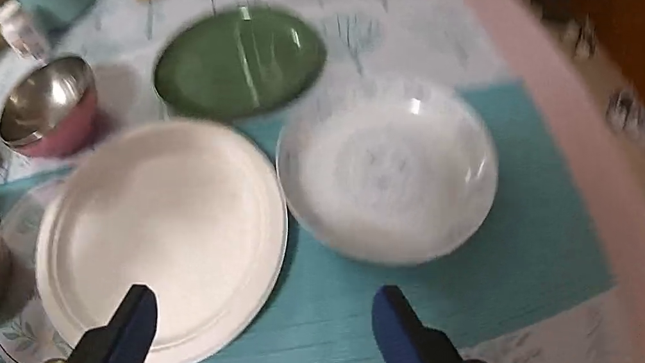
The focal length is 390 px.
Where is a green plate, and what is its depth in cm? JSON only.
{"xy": [239, 63], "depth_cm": 40.2}
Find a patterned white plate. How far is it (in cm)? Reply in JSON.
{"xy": [25, 340], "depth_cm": 28.9}
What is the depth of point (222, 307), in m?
0.278
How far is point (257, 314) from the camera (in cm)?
27.7
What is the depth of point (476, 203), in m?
0.268
